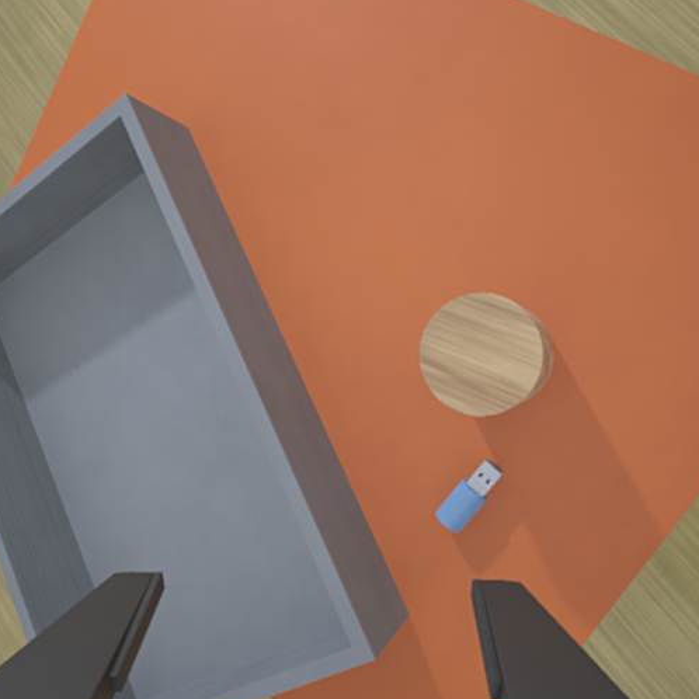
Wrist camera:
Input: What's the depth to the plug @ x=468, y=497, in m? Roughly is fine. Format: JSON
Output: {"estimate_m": 0.24}
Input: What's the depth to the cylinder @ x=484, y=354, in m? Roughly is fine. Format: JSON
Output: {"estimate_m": 0.20}
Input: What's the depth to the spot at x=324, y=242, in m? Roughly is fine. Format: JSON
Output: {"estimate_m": 0.27}
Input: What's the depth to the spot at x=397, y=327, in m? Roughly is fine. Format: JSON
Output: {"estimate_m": 0.26}
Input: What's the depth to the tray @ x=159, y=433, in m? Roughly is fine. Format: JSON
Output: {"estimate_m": 0.30}
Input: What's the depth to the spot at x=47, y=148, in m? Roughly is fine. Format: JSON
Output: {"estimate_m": 0.34}
